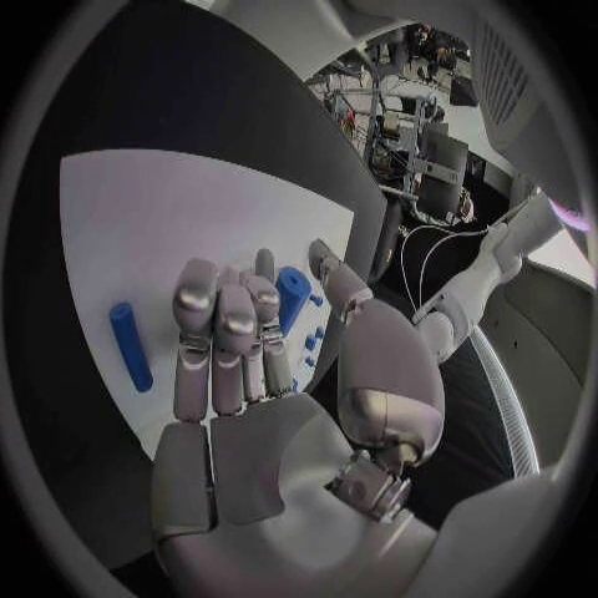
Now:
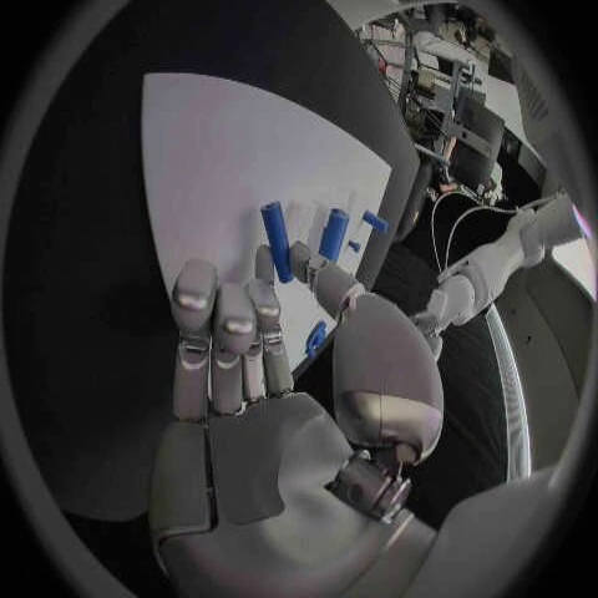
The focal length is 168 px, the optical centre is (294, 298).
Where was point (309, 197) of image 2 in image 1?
[253, 258]
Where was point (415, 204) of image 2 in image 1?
[387, 243]
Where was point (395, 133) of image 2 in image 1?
[357, 177]
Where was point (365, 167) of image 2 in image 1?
[323, 216]
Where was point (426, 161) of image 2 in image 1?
[395, 200]
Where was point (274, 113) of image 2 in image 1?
[201, 173]
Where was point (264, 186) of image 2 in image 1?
[195, 253]
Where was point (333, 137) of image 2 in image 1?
[278, 189]
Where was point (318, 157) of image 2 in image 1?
[260, 213]
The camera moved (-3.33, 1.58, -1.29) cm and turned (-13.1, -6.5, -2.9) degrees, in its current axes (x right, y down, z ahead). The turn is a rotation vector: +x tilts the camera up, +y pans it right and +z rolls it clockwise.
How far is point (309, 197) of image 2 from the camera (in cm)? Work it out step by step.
Match in image 1: (253, 258)
Lens distortion: too large to triangulate
Depth by eye ≈ 15.6 cm
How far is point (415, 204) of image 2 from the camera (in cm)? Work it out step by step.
Match in image 1: (387, 243)
Lens distortion: too large to triangulate
Depth by eye ≈ 119.0 cm
